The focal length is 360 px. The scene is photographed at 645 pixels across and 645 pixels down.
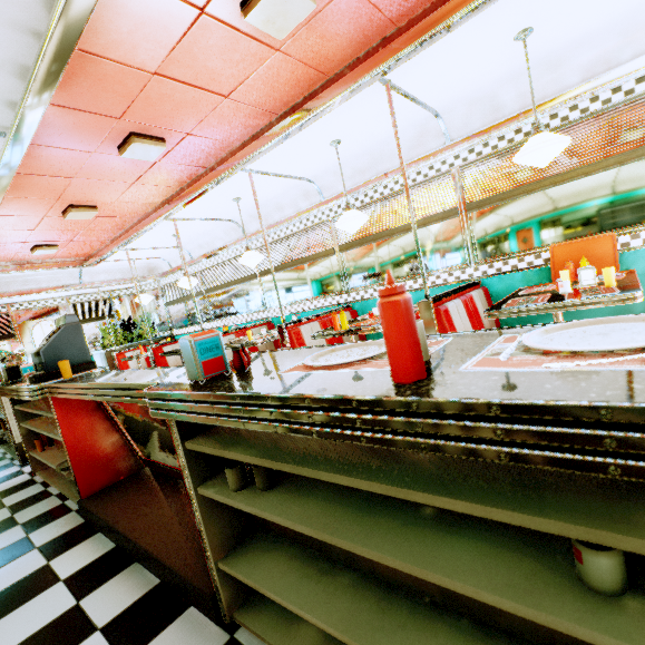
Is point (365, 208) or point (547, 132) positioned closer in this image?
point (547, 132)

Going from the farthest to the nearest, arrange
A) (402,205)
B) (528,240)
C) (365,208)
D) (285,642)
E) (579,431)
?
(365,208) → (402,205) → (528,240) → (285,642) → (579,431)

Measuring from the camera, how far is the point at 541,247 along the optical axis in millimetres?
4209

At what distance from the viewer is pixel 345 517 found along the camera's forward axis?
3.70 feet

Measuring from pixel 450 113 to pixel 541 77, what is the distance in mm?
885

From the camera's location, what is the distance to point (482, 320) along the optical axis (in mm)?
4164

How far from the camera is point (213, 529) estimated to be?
5.15 feet

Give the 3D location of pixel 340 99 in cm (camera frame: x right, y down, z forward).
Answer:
(15, -199, 327)

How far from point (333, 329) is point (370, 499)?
3225 millimetres

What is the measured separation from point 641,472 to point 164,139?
165 inches

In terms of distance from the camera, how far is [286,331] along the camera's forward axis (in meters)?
4.69

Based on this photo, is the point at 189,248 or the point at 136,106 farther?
the point at 189,248

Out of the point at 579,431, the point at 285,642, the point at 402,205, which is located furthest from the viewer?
the point at 402,205

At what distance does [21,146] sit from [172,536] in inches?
123

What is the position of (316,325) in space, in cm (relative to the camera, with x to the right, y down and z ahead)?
(-9, 5, 507)

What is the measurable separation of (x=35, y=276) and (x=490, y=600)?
9.28 m

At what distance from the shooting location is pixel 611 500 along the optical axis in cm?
69

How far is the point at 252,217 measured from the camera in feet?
21.8

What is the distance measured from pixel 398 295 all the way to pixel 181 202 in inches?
197

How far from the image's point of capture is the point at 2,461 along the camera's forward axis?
196 inches

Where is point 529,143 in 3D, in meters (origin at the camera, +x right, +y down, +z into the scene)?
(1.74, -1.51, 3.14)

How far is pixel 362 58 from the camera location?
3.05m

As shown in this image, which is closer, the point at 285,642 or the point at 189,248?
the point at 285,642
